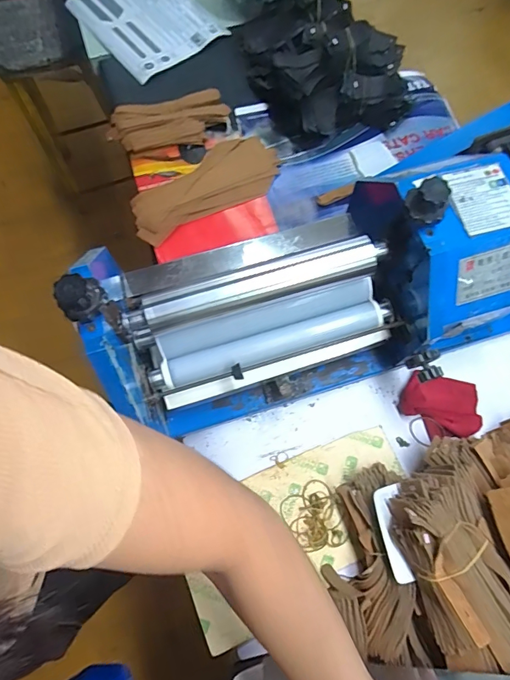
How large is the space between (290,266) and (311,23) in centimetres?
56.2

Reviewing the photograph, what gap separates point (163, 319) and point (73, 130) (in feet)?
4.83

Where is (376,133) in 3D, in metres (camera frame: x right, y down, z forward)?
(0.216, -0.366, 0.732)

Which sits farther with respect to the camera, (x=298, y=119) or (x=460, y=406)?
(x=298, y=119)

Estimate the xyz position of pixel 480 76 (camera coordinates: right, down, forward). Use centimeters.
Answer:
(104.5, -122.3, 190.3)

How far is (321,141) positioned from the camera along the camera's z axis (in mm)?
727

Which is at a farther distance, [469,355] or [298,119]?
[298,119]

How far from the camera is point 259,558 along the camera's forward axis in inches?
10.91

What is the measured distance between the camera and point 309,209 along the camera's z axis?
2.326 feet

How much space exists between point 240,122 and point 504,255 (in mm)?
520

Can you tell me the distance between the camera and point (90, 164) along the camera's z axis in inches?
62.42

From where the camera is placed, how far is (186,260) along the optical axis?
566 millimetres

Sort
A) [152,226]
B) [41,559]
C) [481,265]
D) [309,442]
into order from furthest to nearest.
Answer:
[152,226]
[309,442]
[481,265]
[41,559]

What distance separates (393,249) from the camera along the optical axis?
1.575ft

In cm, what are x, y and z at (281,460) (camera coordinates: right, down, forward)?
(3.7, 16.8, 57.7)

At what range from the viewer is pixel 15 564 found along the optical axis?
0.18 m

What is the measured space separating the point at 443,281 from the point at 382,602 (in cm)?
37.6

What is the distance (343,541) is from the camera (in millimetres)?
542

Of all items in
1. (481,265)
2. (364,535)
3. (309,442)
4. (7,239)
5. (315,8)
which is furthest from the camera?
(7,239)

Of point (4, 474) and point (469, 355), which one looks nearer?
point (4, 474)

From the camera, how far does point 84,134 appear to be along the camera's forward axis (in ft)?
5.15

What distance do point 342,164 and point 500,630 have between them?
682mm

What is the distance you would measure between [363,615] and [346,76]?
0.78 metres
